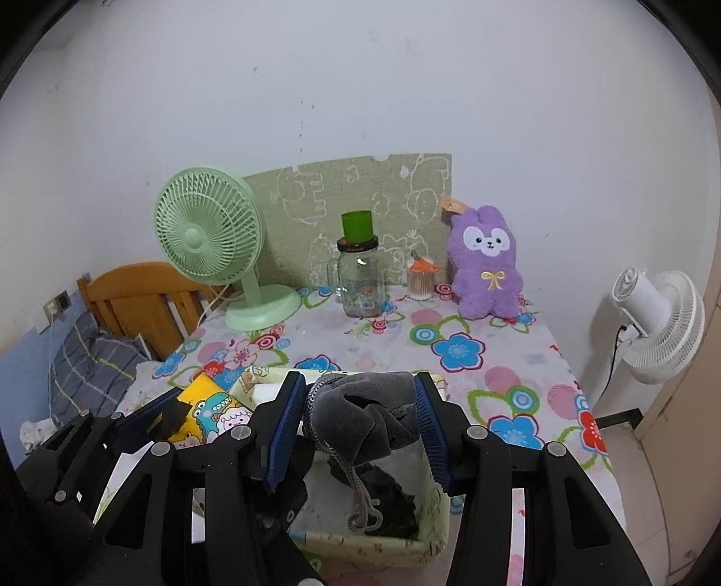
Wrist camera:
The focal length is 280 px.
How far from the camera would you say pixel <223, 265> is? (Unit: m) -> ~0.411 m.
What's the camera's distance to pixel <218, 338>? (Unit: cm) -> ~49.8 cm.
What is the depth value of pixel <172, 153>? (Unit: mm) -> ~513 mm.
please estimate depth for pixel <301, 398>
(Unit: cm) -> ~10.3 cm.
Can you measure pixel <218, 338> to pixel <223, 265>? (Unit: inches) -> ~6.5 in.
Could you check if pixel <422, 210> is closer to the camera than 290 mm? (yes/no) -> No.
